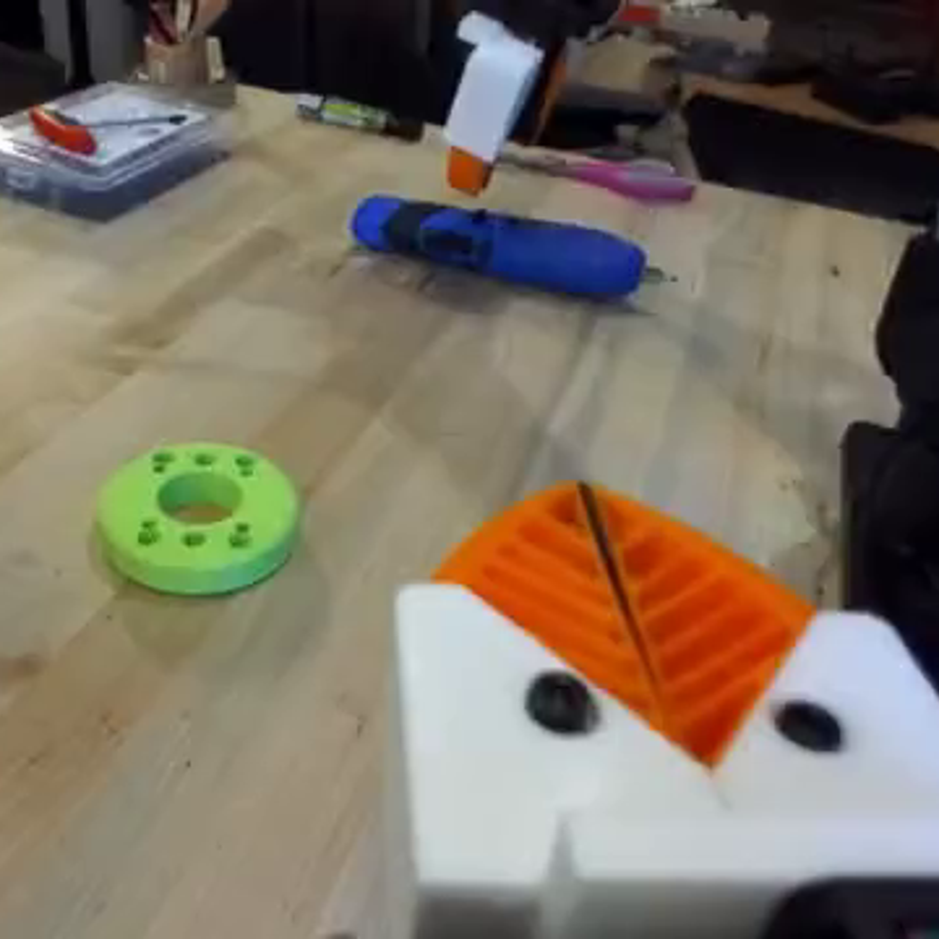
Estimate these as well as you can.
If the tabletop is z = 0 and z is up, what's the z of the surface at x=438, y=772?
218 millimetres

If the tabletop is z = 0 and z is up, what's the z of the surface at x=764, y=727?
218 millimetres

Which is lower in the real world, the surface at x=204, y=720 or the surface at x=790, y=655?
the surface at x=204, y=720

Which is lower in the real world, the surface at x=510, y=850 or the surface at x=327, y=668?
the surface at x=327, y=668

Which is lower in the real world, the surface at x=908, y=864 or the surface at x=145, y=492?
the surface at x=145, y=492

